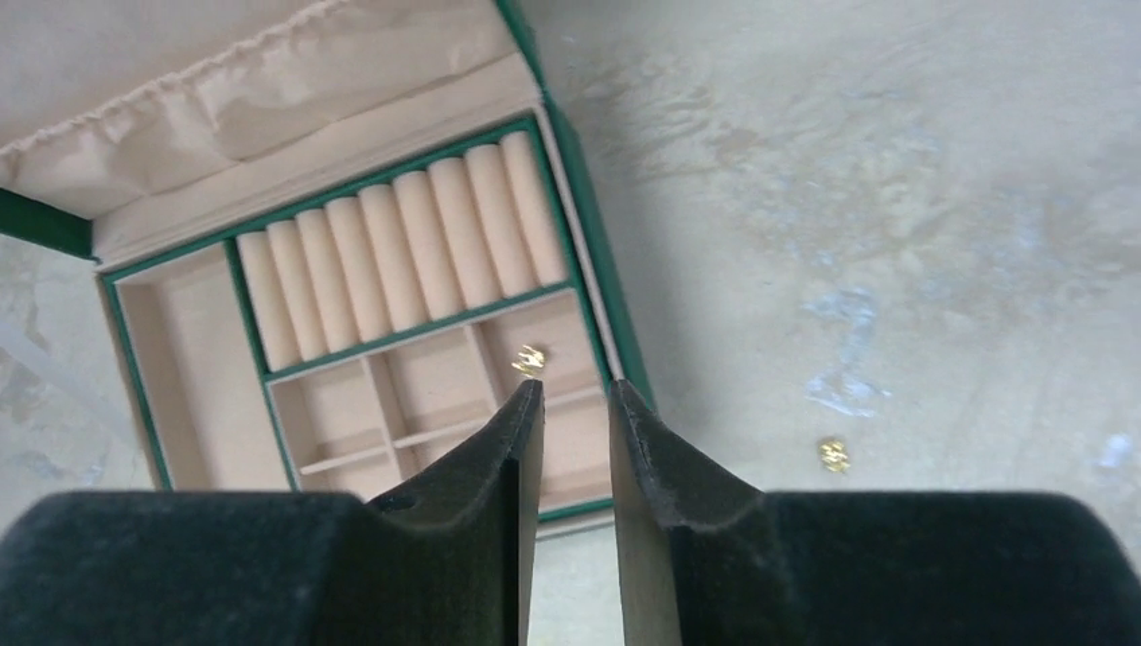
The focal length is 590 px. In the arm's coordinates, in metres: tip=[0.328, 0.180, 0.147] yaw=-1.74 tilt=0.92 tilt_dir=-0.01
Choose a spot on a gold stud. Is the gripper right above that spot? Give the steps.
Gold stud: pixel (833, 451)
Spot straight below the gripper: (634, 366)
Gap right in the picture ~ 0.092 m
Gap up in the picture ~ -0.038 m
Picture right, in the arm's axes = (cos(yaw), sin(yaw)) = (cos(-1.74), sin(-1.74)) = (-0.168, -0.986)
Picture up, in the arm's axes = (-sin(yaw), cos(yaw)) = (0.986, -0.168)
Move = gap right * picture right + gap up * picture up = 0.092 * (-0.168, -0.986) + (-0.038) * (0.986, -0.168) = (-0.053, -0.084) m
Target = tip + move = (0.328, 0.180) + (-0.053, -0.084) = (0.275, 0.096) m
Length of the move = sqrt((-0.053)**2 + (-0.084)**2) = 0.099 m
Lined up (within 0.02 m)? 0.099 >= 0.02, so no
